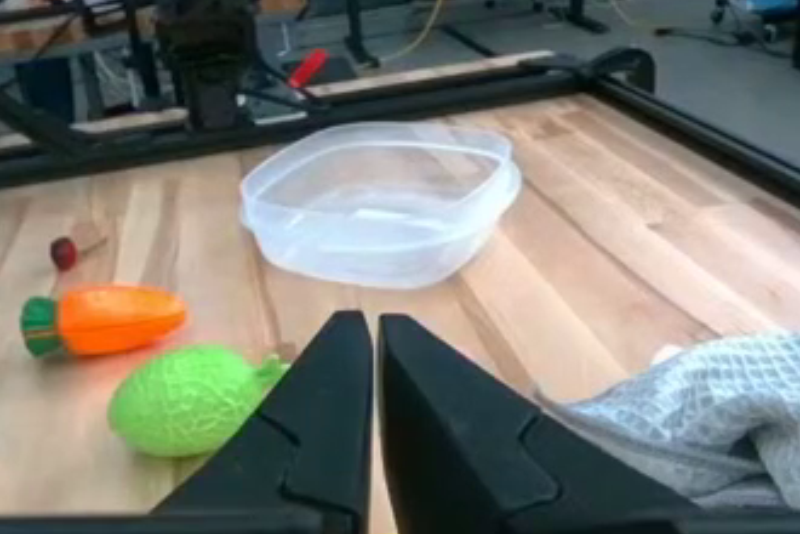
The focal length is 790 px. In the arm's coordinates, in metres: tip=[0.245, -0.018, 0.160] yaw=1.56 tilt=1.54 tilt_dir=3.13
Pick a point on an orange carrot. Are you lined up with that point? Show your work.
Orange carrot: at (107, 321)
Where the gripper would land, going straight down: below the picture
Error right in the picture ≈ -0.146 m
Error up in the picture ≈ 0.283 m
Picture right, in the arm's axes = (cos(yaw), sin(yaw)) = (cos(1.56), sin(1.56)) = (0.011, 1.000)
Picture up, in the arm's axes = (-sin(yaw), cos(yaw)) = (-1.000, 0.011)
Move = error right · picture right + error up · picture up = -0.146 · (0.011, 1.000) + 0.283 · (-1.000, 0.011) = (-0.285, -0.143) m
New position = tip + move = (0.245, -0.018) + (-0.285, -0.143) = (-0.040, -0.161) m
Distance to move = √((-0.285)² + (-0.143)²) = 0.319 m
Lined up (within 0.02 m)? 0.319 ≥ 0.02, so no
